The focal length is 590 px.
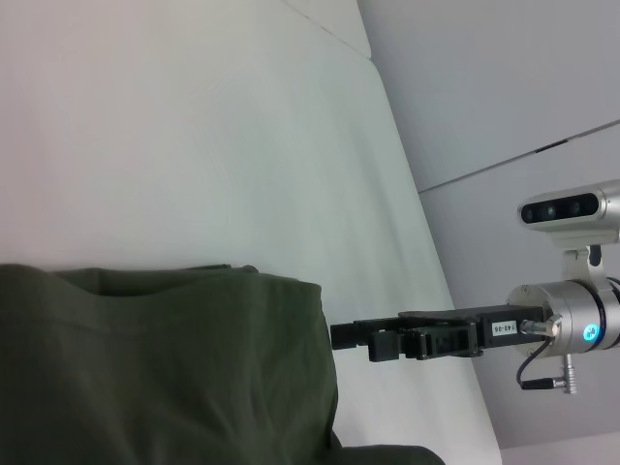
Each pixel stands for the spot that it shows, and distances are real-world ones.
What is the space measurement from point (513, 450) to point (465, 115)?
0.460 metres

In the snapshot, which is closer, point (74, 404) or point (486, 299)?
point (74, 404)

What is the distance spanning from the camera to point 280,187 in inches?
18.43

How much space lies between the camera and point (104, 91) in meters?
0.323

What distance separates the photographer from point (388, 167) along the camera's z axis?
741mm

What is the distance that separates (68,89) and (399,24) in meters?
0.632

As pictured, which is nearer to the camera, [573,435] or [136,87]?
[136,87]

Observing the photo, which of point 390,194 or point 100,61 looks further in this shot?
point 390,194

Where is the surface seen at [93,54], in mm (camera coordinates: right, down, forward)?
(-115, -99, 325)

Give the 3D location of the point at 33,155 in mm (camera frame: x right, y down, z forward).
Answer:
(-122, -36, 269)

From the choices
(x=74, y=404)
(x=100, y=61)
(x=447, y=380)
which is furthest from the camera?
(x=447, y=380)

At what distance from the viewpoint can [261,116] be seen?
477 millimetres

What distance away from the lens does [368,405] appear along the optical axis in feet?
1.591

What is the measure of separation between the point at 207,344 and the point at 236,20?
1.013 ft

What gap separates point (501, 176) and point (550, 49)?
0.549 ft

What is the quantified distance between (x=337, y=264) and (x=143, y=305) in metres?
0.267

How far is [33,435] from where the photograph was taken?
21.1 centimetres

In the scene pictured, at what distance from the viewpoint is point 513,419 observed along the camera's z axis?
2.636 ft

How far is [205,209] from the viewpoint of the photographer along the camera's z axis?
0.370 m

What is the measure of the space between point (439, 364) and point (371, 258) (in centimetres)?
17.1

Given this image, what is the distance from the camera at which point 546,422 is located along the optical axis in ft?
2.574

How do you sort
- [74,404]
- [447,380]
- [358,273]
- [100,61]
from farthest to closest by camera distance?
[447,380] → [358,273] → [100,61] → [74,404]

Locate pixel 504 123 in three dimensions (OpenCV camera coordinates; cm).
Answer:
(26.4, -14.8, 78.1)
